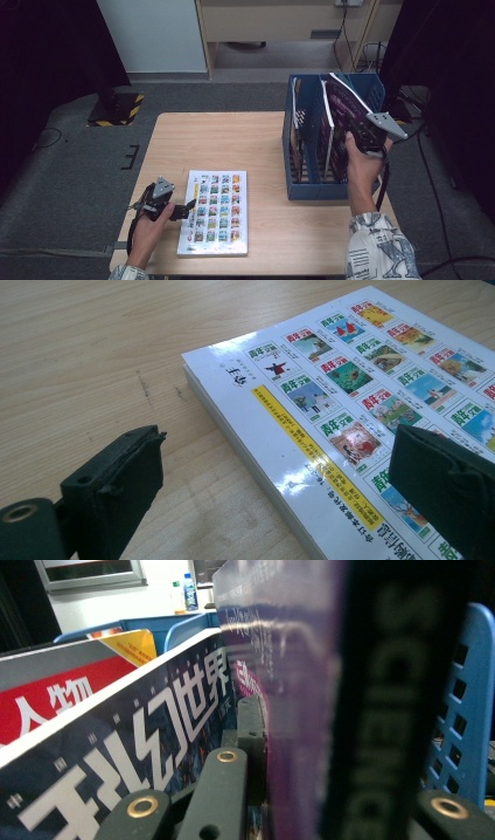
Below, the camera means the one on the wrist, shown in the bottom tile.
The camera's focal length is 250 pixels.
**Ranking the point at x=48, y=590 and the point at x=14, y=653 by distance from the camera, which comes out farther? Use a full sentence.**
Ranking the point at x=48, y=590 and the point at x=14, y=653 by depth, the farther comes out as the point at x=48, y=590.

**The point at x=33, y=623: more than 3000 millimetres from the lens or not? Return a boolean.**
false

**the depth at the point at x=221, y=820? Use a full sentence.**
The camera is separated from the point at x=221, y=820 by 51 millimetres.

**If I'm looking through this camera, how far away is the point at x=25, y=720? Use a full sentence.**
The estimated depth of the point at x=25, y=720 from the camera is 142 millimetres.

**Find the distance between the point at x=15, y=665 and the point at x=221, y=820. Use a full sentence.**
The estimated distance from the point at x=221, y=820 to the point at x=15, y=665 is 157 millimetres.

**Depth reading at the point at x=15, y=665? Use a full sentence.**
The z-distance from the camera to the point at x=15, y=665 is 139 millimetres.

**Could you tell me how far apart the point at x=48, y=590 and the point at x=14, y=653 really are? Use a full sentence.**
The distance of the point at x=48, y=590 from the point at x=14, y=653 is about 1685 millimetres.

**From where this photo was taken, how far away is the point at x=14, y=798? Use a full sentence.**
From where the picture was taken, the point at x=14, y=798 is about 59 millimetres away.

